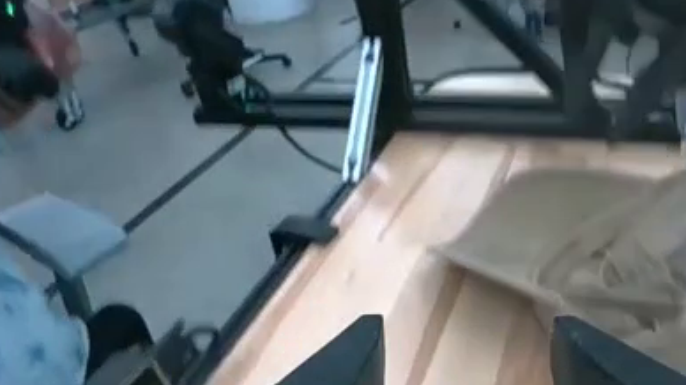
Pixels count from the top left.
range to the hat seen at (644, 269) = 356 mm
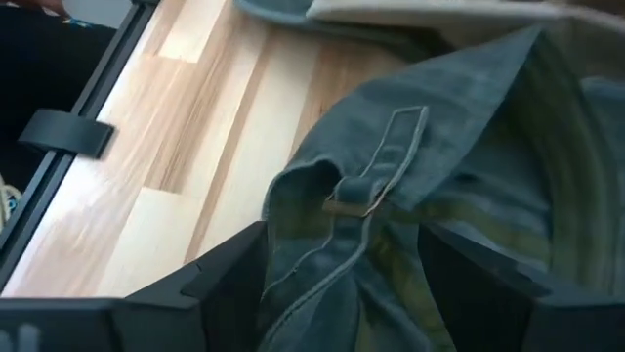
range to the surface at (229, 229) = 192 mm
